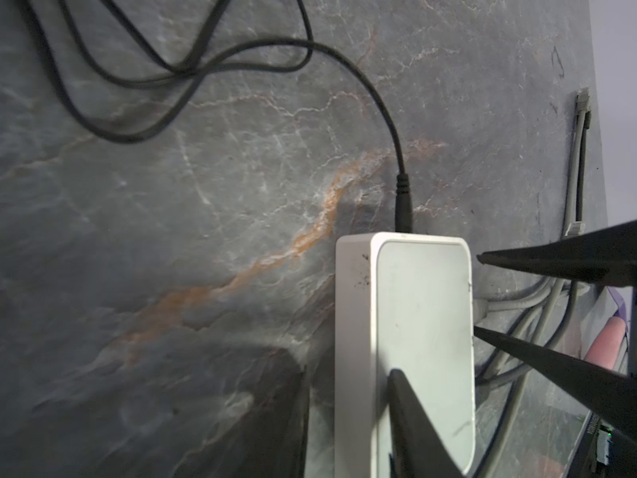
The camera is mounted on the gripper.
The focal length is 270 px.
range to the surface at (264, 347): 0.095 metres.
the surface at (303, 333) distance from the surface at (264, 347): 0.015 metres.
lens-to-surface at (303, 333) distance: 0.104 metres.
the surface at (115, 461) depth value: 0.075 metres.
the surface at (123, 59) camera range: 0.078 metres.
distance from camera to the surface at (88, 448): 0.072 metres.
